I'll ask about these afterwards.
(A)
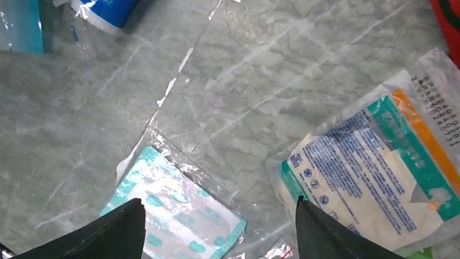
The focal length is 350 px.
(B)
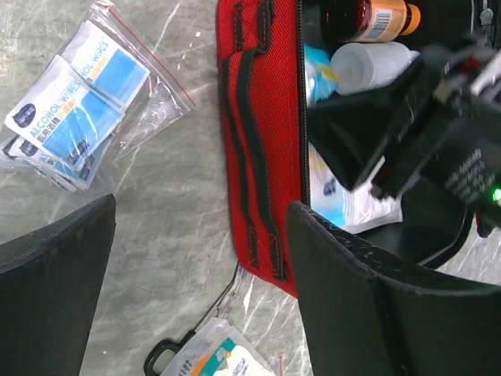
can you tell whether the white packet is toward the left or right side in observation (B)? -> Left.
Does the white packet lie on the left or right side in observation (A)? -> Right.
